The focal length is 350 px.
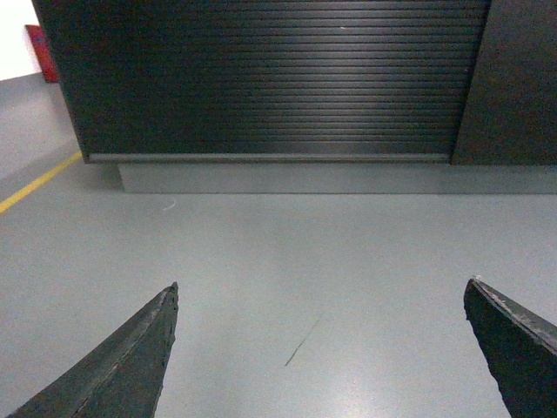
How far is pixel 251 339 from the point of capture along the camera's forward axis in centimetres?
77.8

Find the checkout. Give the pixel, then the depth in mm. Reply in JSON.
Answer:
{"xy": [271, 78], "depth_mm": 1127}

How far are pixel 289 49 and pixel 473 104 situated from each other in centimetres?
61.6

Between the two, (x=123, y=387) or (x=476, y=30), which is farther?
(x=476, y=30)

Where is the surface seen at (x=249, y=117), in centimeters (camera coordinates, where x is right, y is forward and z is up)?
(-11.7, 115.4, 32.8)

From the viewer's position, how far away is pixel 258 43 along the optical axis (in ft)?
3.53

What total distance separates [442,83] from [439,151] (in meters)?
0.23

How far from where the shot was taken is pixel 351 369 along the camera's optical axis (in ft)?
2.35

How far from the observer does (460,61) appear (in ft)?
3.58

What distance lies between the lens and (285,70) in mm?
1111

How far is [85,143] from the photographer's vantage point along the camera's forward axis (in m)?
1.31

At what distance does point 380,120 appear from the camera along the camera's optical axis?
45.09 inches

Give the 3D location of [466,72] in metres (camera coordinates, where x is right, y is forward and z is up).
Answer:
(0.579, 1.103, 0.457)

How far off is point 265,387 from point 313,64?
921 millimetres

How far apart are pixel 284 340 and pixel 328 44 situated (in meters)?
0.86

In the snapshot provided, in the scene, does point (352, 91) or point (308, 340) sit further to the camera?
point (352, 91)

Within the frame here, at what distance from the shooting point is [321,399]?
66.9 centimetres

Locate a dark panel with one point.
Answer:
[513, 78]
